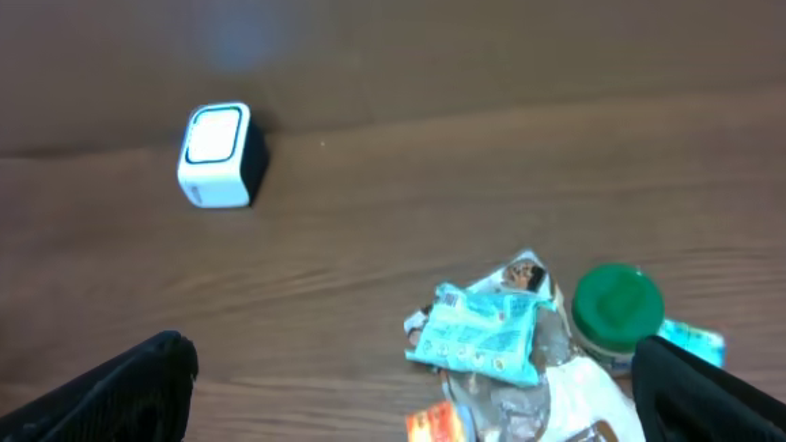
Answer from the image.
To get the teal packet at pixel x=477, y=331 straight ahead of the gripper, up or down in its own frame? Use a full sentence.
In gripper coordinates, the vertical direction toward the teal packet at pixel x=477, y=331 is down.
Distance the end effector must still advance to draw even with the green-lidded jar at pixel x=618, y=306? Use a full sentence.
The forward offset of the green-lidded jar at pixel x=618, y=306 from the gripper's fingertips along the tool axis is 19.9 centimeters.
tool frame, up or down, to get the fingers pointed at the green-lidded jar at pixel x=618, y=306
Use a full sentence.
To aim directly at the green-lidded jar at pixel x=618, y=306, the end effector must shift, in its own frame, down.
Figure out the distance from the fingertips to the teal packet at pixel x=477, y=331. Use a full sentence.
The gap from the gripper tips to the teal packet at pixel x=477, y=331 is around 29.5 centimeters.
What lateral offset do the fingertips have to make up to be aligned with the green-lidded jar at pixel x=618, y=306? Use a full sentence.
The left/right gap between the gripper fingers and the green-lidded jar at pixel x=618, y=306 measures 14.8 centimeters to the right.
